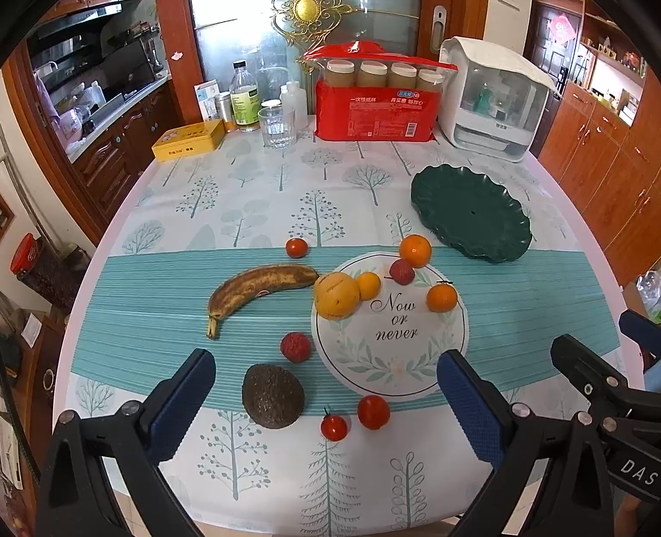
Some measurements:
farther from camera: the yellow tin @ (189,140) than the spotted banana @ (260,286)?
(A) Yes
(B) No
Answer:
A
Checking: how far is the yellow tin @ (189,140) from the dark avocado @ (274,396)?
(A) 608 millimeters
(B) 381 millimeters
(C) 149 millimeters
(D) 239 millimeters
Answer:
A
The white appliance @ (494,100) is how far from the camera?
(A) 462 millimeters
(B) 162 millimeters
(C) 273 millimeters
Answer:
A
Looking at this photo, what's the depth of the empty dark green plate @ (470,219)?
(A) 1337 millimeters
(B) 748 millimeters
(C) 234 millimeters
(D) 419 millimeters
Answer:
D
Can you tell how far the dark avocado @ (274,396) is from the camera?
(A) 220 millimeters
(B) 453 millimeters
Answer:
A
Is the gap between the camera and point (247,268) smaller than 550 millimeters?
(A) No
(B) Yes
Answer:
B
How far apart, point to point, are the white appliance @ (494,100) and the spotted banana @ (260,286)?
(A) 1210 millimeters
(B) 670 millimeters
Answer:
B
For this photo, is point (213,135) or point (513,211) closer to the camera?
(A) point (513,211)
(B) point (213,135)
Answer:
A
